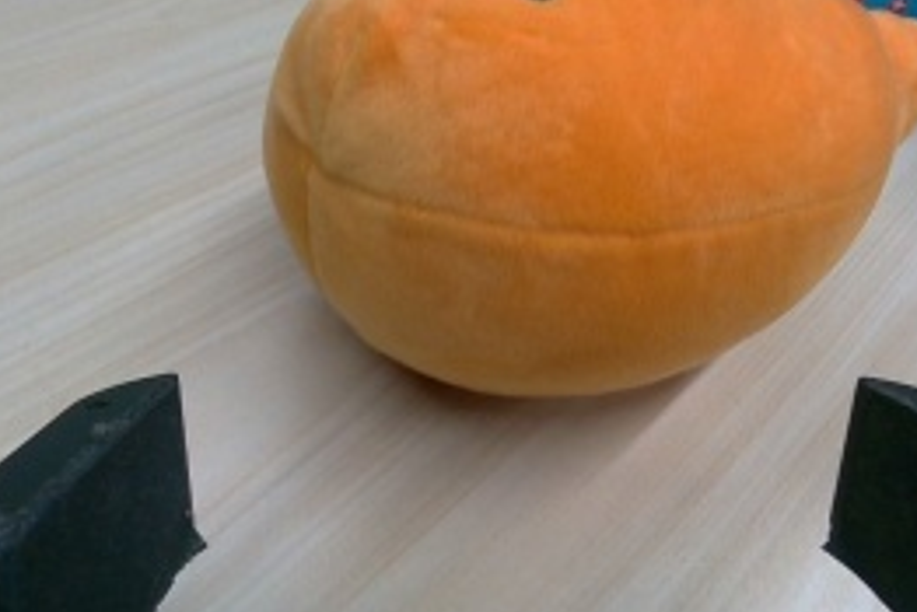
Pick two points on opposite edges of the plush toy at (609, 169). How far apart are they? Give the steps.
True size ≈ 12.1 cm
Edge pixels: (267, 169), (887, 169)
Size in pixels = 887 - 267 = 620 px
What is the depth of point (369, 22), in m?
0.122
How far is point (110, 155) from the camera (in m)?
0.244
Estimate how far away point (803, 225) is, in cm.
13.6
